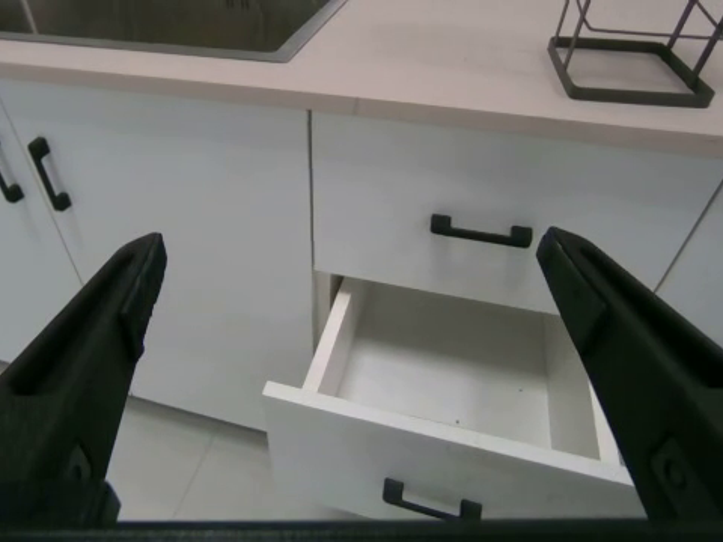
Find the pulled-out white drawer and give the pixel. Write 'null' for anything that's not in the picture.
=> (460,395)
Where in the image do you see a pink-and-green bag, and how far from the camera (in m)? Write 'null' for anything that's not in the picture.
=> null
